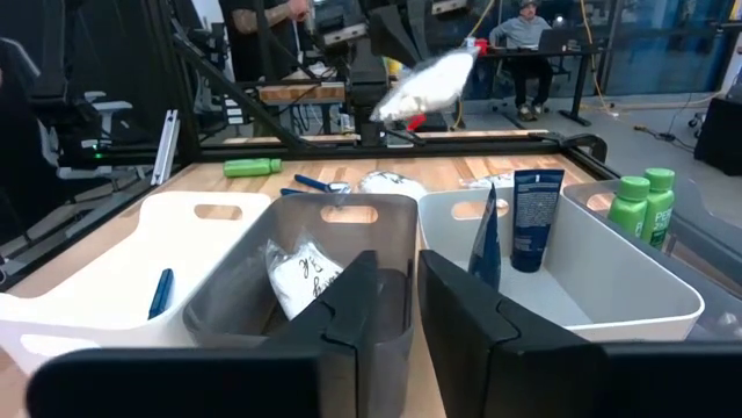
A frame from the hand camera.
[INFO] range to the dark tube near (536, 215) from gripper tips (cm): 29
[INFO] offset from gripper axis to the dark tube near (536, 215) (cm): right by 15 / down by 8
